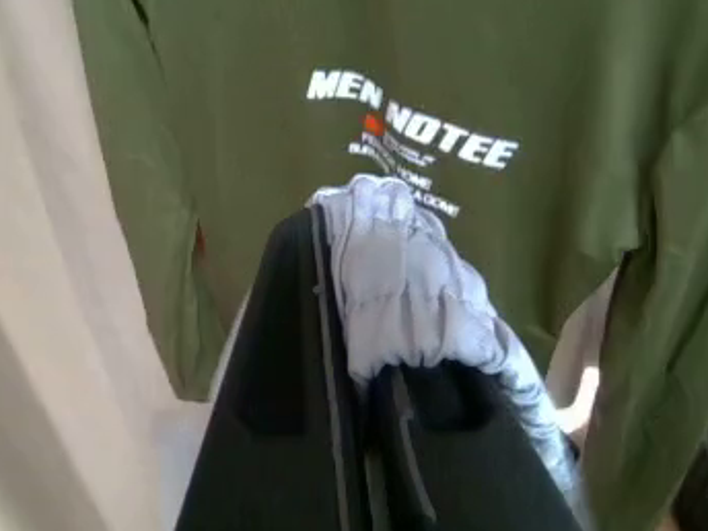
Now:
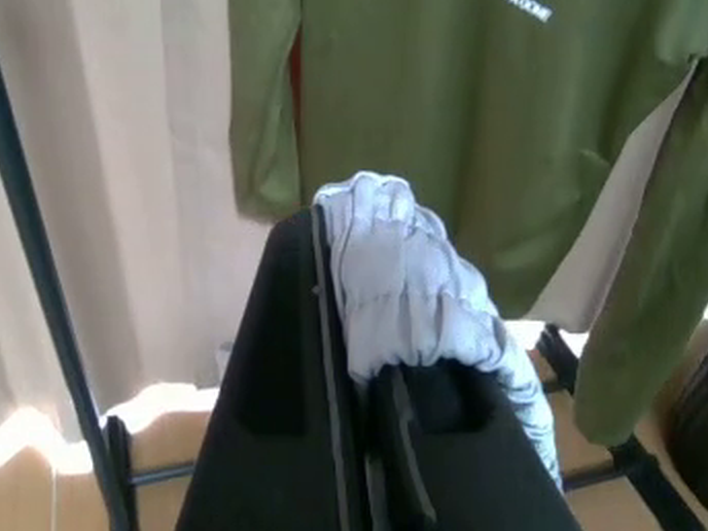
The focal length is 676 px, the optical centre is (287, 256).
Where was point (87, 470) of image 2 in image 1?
out of view
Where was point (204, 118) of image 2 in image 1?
[121, 311]
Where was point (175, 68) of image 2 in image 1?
[79, 269]
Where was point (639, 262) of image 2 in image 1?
[607, 428]
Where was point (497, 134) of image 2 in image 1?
hidden
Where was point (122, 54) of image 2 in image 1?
[19, 263]
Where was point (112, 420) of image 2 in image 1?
out of view
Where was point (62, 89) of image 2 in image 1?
out of view
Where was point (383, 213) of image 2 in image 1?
on the gripper
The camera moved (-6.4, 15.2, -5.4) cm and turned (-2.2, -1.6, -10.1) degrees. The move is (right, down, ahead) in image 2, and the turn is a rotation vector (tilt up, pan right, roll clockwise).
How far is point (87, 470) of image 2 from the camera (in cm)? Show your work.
Same point in image 1: out of view, so can't triangulate
Depth by eye ≈ 103.5 cm
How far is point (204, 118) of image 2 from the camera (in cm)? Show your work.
Same point in image 1: (121, 311)
Lens distortion: small
Corrected for the turn = (121, 311) rotated by (2.2, 1.6, 10.1) degrees = (136, 257)
Disparity in y = 257 − 118 = 139 px
Pixels from centre = 257 − 256 = 1 px
Depth = (focal length × move down − pixels from centre × move ahead) / disparity = (676 × 15.2 − 1 × (-5.4)) / 139 = (10275.2 − (-5.4)) / 139 = 10280.6 / 139 = 74.0 cm
